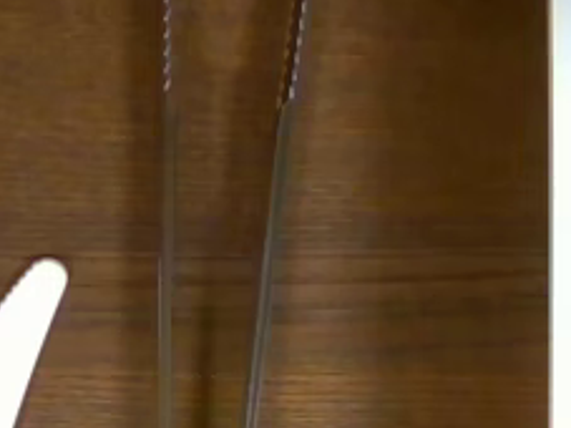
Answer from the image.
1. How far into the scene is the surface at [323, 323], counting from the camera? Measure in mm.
About 249 millimetres
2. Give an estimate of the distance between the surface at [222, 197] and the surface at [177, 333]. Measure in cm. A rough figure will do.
About 4 centimetres
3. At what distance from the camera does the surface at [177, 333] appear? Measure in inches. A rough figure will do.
About 10 inches
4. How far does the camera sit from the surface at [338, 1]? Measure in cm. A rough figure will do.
About 25 centimetres
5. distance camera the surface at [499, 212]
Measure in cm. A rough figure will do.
About 25 centimetres
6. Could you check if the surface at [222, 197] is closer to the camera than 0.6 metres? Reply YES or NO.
YES
